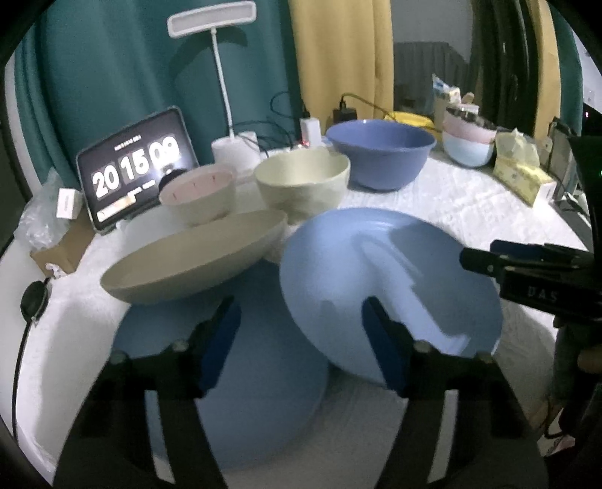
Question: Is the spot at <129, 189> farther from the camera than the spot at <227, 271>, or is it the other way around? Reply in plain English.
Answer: The spot at <129, 189>, I'd say.

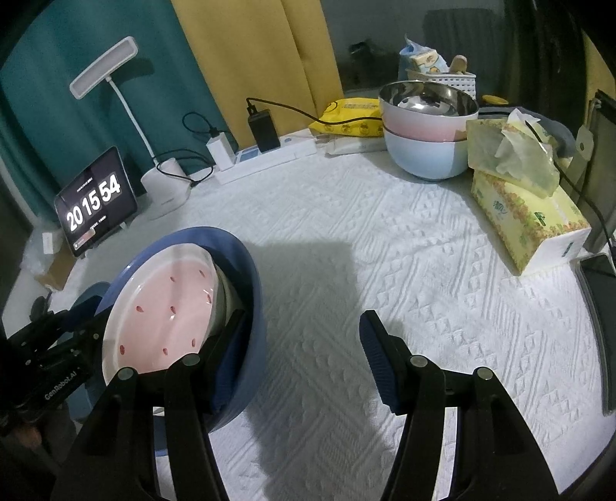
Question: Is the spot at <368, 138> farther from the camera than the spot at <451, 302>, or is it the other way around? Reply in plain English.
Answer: The spot at <368, 138>, I'd say.

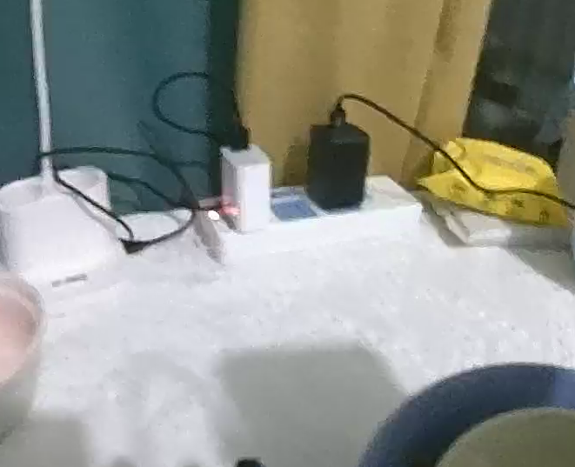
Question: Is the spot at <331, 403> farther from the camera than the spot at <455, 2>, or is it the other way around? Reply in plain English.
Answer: The spot at <455, 2>, I'd say.

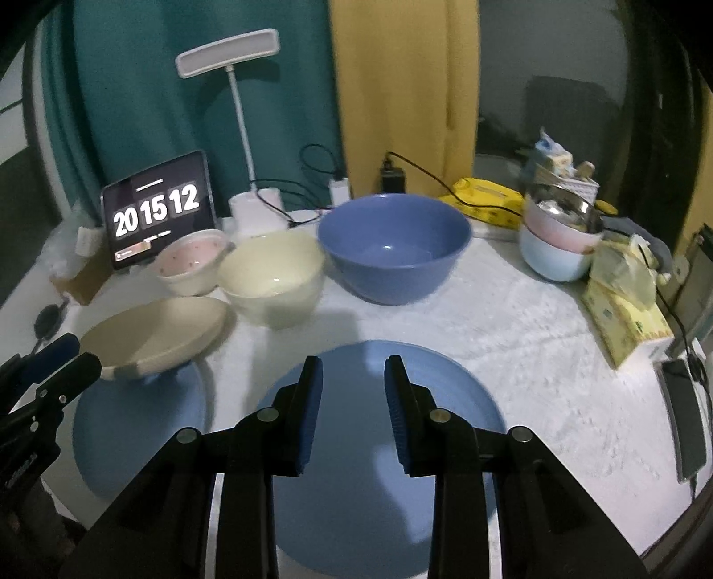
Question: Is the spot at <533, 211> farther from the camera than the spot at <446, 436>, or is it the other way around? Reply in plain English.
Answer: The spot at <533, 211>, I'd say.

